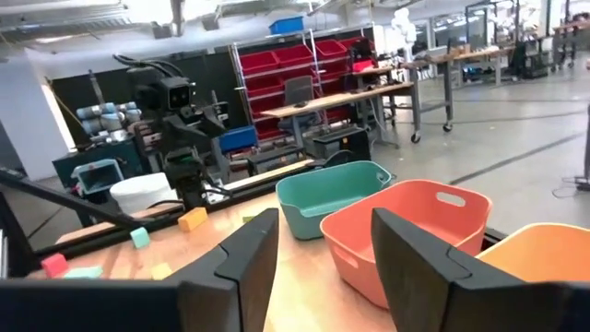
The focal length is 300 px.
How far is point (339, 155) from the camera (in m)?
0.854
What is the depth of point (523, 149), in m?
2.863
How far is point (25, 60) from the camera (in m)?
4.130
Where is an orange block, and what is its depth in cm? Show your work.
Position in the image: (195, 217)
Opposite edges: (180, 227), (205, 211)
Span in pixels = sqrt((205 - 180)^2 + (227 - 211)^2) = 30 px
True span ≈ 6.7 cm
Distance = focal length * true span / span in pixels = 300 * 6.7 / 30 = 67.0 cm
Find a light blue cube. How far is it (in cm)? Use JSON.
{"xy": [140, 236], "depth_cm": 63.3}
